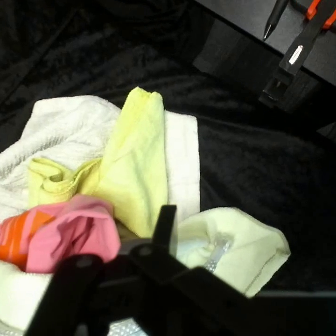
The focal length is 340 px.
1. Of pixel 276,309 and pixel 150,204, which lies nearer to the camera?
pixel 276,309
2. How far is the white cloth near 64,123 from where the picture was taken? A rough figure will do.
43 cm
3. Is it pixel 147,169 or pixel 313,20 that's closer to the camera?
pixel 313,20
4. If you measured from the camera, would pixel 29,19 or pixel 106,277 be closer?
pixel 106,277
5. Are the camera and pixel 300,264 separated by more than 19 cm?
yes
